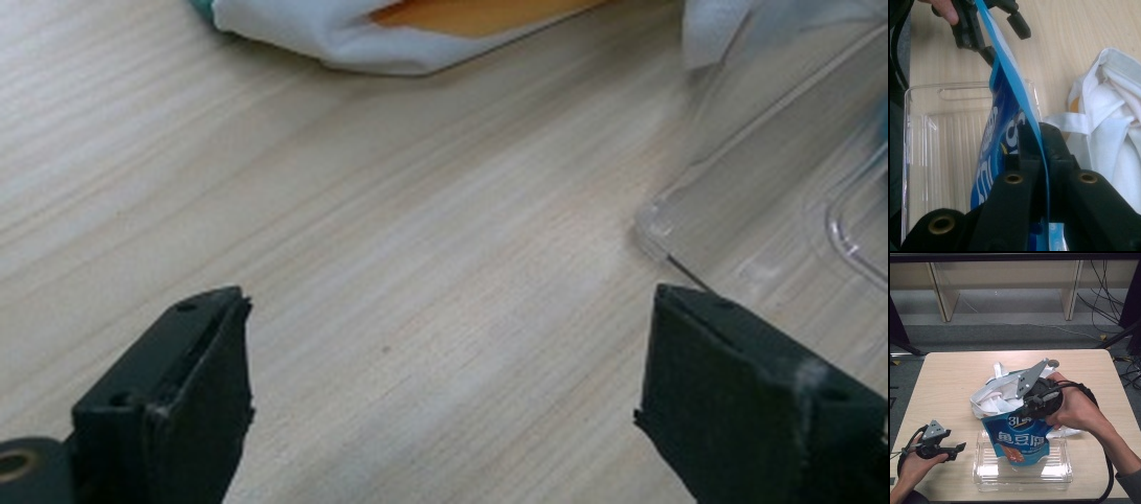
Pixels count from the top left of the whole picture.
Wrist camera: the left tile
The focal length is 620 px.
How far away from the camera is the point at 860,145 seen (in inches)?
7.56

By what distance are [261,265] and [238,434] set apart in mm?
66

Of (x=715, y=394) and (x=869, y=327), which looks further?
(x=869, y=327)

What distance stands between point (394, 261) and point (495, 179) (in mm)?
39

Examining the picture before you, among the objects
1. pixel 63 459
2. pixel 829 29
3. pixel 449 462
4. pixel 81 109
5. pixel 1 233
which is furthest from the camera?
pixel 829 29

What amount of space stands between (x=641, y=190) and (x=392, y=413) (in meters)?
0.093

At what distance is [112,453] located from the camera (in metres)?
0.062

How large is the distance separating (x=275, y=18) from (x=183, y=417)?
5.30 inches

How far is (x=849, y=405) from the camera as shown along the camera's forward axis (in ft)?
0.213

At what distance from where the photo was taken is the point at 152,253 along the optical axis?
0.493 feet

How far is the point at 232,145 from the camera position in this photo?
172mm

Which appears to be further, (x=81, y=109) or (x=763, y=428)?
(x=81, y=109)

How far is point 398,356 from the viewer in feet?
0.463

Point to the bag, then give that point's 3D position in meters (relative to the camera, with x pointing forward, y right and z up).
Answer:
[481, 4], at (0.192, 0.011, 0.075)

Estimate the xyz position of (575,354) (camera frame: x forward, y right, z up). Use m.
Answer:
(0.146, 0.030, -0.024)

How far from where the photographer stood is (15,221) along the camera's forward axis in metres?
0.152

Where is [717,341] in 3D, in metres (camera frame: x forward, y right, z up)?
(0.080, 0.034, -0.011)

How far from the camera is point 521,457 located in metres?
0.131
